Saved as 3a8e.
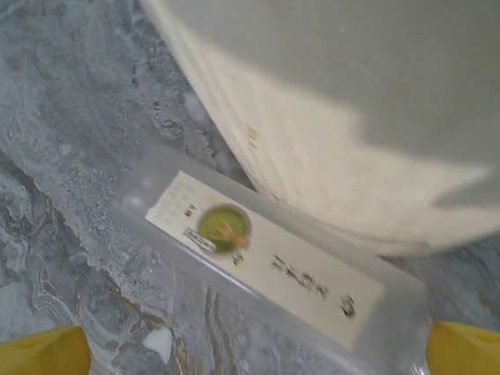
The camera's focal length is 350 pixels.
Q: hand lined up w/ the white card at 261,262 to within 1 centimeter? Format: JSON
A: {"estimate": false}
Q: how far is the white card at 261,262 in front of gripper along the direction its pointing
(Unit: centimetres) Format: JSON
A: {"estimate_cm": 7.3}
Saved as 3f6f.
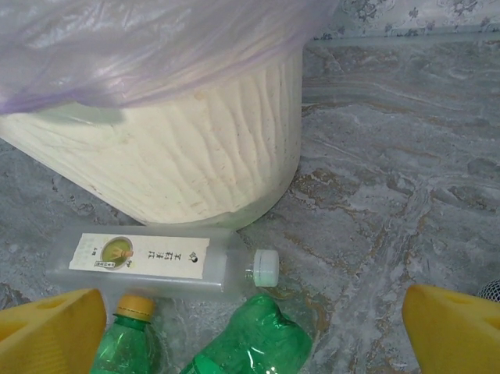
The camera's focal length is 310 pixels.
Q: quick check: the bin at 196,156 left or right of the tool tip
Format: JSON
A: {"estimate": "left"}
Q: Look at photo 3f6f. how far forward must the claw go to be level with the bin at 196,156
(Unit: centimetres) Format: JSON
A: {"estimate_cm": 10.7}
